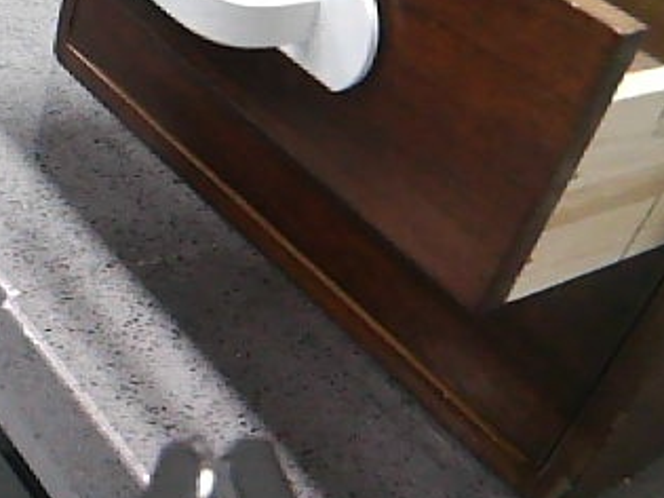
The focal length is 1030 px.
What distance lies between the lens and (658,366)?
33.9cm

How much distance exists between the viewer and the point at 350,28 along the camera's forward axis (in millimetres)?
263

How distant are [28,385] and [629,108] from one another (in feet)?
0.79

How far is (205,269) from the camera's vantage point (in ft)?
1.43

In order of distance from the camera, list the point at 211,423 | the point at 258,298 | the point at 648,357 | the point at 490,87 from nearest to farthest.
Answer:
the point at 490,87 < the point at 648,357 < the point at 211,423 < the point at 258,298

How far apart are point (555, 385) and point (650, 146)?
0.12 meters

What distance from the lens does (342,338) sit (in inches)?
16.86

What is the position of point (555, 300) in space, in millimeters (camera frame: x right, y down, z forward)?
(73, 17, 352)

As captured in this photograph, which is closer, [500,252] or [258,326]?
[500,252]

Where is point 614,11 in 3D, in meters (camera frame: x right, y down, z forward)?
(0.060, -0.051, 0.229)

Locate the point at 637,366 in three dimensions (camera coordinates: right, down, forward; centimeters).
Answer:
(9.5, 3.7, 33.9)

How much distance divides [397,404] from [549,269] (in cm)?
15.2

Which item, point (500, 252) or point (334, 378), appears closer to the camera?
point (500, 252)

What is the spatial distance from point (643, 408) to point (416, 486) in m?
0.08

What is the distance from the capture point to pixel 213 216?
47.1 centimetres

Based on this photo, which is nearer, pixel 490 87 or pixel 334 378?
pixel 490 87

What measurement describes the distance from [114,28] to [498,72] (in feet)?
1.00

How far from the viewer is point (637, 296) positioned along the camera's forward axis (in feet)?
1.08

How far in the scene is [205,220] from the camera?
1.528 feet

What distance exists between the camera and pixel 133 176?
0.48m

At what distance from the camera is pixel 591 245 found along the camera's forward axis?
10.90 inches

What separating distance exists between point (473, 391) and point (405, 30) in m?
0.17

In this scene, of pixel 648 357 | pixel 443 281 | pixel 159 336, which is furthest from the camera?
pixel 159 336
